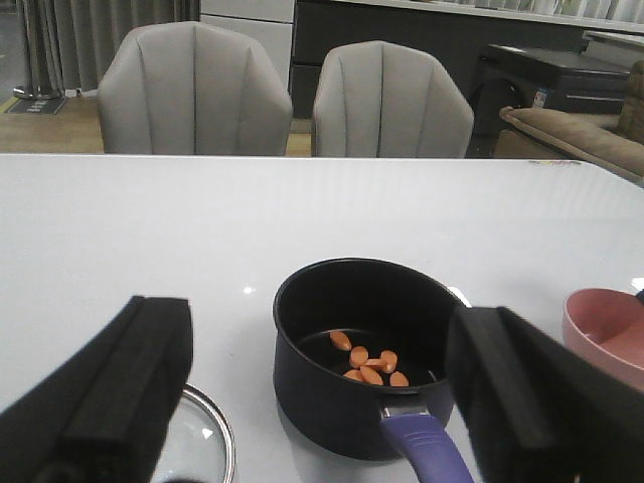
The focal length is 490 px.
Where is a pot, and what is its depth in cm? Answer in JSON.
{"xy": [387, 306], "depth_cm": 47.9}
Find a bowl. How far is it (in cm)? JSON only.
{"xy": [602, 326], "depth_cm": 53.4}
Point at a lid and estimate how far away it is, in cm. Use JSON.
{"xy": [197, 453], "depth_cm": 37.7}
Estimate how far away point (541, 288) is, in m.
0.634
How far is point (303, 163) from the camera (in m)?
0.930
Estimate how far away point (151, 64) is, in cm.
124.9
